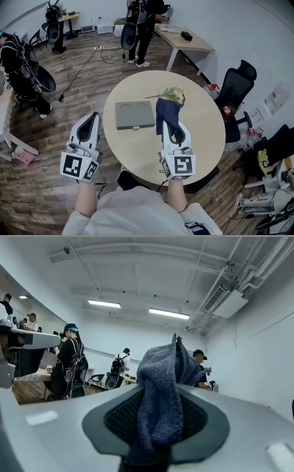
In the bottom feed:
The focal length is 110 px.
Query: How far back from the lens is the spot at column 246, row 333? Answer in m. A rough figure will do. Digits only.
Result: 1.9
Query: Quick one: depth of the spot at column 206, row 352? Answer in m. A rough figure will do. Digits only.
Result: 4.0
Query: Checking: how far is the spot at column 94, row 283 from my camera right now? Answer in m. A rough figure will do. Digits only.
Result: 2.9
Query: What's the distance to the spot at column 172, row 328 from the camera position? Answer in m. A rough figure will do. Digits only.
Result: 4.5
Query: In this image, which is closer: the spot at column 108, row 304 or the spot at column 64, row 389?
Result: spot at column 64, row 389
